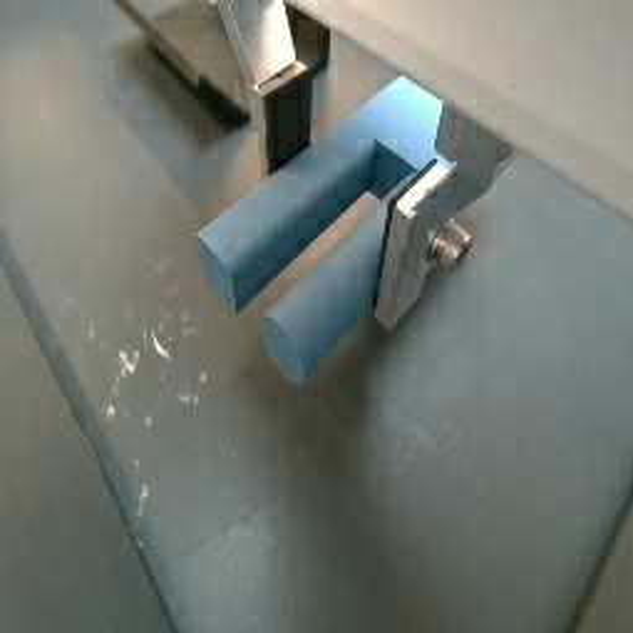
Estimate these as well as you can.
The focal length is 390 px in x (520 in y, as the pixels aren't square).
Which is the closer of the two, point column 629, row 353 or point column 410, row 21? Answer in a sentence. Pretty sure it's point column 410, row 21.
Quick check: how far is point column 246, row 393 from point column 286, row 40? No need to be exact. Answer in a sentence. My estimate is 107 millimetres.
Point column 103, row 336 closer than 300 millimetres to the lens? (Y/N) Y.
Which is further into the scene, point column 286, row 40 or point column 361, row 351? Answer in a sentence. That would be point column 361, row 351.
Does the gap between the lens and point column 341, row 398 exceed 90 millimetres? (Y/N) Y.
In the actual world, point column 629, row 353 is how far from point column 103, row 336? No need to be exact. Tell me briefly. ~253 millimetres
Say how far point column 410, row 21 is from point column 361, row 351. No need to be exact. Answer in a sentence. That's roughly 130 millimetres.
